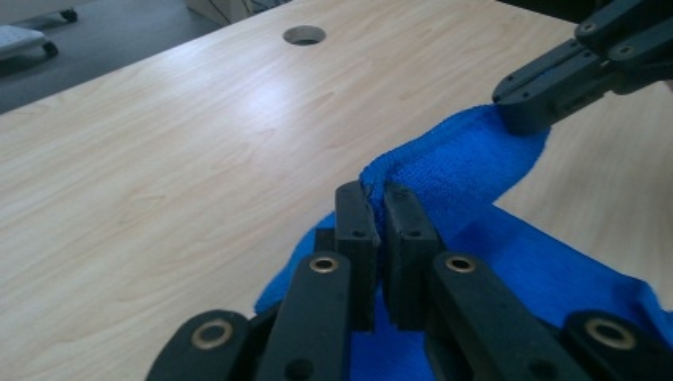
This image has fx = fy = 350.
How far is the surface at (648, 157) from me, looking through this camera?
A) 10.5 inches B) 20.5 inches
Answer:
A
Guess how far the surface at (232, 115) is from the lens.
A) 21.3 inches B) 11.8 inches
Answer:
B
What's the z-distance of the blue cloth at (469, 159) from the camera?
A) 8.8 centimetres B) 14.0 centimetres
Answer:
B
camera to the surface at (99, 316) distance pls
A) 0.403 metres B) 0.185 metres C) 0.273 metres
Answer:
B
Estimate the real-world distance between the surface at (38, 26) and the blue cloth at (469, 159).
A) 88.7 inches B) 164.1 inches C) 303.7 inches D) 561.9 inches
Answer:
A
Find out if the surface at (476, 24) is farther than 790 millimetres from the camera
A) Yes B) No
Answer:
B
